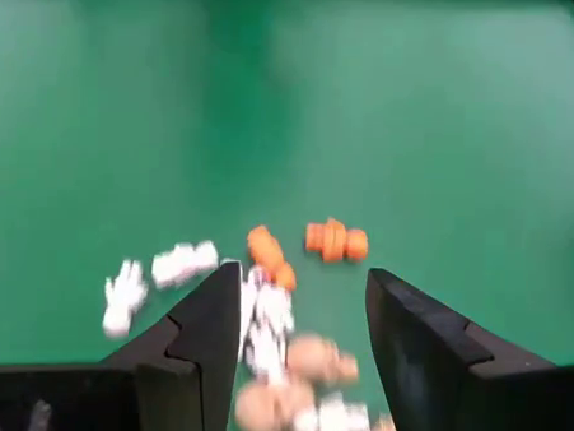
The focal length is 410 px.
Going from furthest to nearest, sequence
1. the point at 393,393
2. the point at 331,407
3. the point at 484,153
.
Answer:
the point at 484,153 > the point at 331,407 > the point at 393,393

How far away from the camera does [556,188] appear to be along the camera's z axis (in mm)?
293

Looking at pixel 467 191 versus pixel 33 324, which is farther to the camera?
pixel 467 191

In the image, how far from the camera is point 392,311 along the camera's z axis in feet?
0.28

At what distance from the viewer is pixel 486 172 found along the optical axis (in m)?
0.29

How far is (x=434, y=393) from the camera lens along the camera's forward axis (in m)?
0.07

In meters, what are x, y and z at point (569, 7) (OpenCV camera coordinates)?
(0.297, -0.219, 0.447)

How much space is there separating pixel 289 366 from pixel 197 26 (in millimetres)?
294

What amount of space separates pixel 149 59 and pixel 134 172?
0.12 metres

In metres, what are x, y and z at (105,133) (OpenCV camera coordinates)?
(-0.122, -0.055, 0.270)

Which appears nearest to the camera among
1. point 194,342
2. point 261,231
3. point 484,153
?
point 194,342

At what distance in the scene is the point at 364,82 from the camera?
33.5 centimetres

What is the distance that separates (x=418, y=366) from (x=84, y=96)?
29.3cm

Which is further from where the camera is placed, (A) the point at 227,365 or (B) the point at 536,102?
(B) the point at 536,102

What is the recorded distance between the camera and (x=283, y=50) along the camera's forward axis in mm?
347

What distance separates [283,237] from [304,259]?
1.8 centimetres

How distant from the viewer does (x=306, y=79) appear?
329 mm

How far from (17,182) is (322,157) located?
0.632 ft

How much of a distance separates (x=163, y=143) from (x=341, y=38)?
19.4 cm

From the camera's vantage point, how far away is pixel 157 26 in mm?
344

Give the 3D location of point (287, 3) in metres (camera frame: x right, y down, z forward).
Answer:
(0.000, -0.202, 0.391)

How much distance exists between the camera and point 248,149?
27.8 cm

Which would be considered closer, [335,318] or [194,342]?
[194,342]
